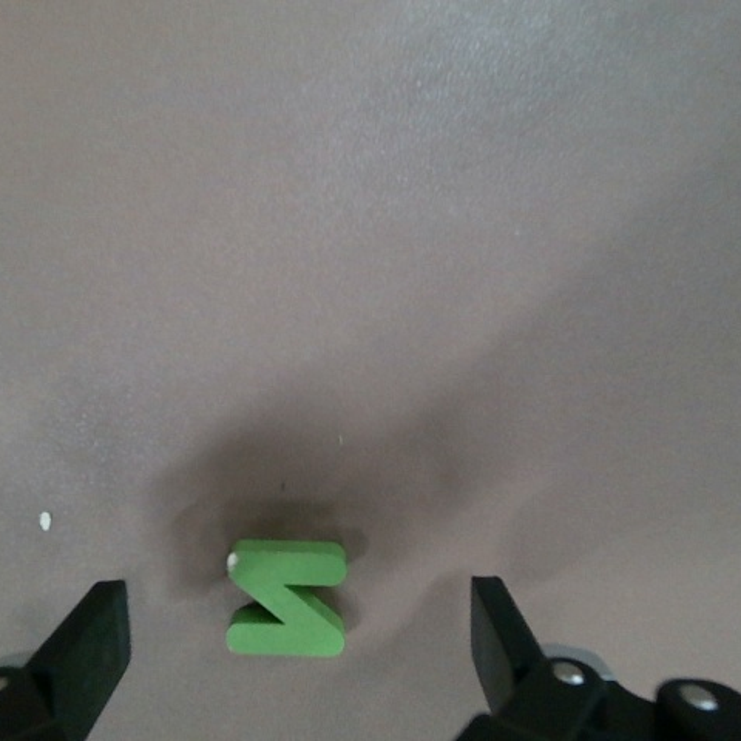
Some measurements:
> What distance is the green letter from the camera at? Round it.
Around 6 in.
